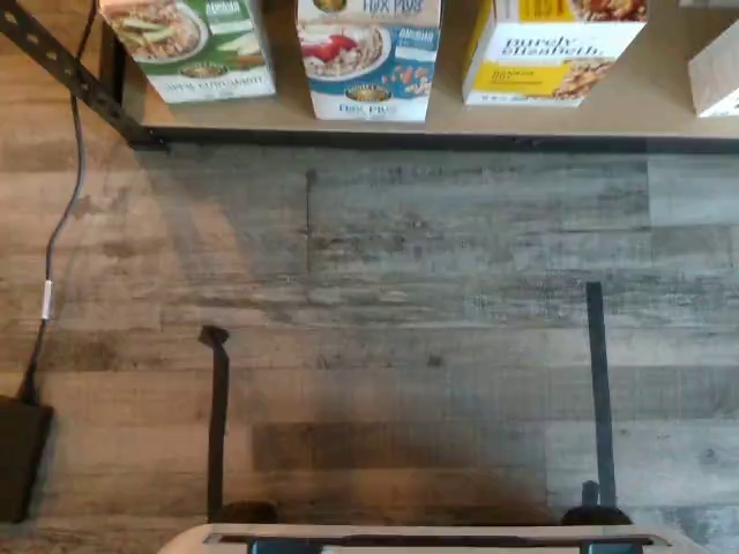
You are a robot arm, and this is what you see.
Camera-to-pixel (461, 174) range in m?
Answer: 0.872 m
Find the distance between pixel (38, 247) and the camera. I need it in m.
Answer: 0.867 m
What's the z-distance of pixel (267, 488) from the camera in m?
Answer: 0.834 m
